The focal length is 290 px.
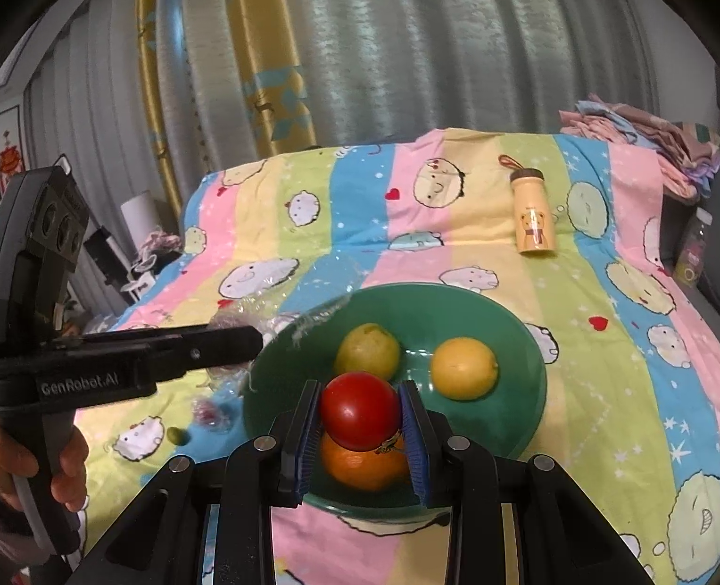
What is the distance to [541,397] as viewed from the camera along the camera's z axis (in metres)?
0.131

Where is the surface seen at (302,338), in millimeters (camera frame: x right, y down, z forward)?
(-51, 41, 253)

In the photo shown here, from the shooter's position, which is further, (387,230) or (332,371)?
(387,230)

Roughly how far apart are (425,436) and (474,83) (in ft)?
3.413

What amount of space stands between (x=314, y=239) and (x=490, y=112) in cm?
73.9

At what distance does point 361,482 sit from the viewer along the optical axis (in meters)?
0.152

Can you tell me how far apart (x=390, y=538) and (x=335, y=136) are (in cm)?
101.9

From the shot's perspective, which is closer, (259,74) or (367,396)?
(367,396)

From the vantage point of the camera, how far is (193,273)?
24.16 inches

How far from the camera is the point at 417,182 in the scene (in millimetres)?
495

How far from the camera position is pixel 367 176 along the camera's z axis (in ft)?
1.755

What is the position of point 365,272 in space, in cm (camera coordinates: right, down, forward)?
(0.8, -3.2, 46.2)

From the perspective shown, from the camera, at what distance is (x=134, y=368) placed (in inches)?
2.89

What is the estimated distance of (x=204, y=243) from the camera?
67.2 centimetres

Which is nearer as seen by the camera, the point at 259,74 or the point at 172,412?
the point at 172,412

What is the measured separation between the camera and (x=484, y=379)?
0.668 ft

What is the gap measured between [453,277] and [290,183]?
1.318ft

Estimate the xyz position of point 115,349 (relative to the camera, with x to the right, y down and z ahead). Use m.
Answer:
(-0.083, 0.018, 0.071)

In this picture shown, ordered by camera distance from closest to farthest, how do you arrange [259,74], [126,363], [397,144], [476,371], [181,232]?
[126,363] → [476,371] → [397,144] → [181,232] → [259,74]

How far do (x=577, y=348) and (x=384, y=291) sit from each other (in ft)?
0.710

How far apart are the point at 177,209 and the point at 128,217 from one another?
24.2cm

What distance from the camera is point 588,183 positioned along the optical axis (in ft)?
1.305

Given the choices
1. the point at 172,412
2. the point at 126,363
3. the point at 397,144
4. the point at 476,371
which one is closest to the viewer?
the point at 126,363
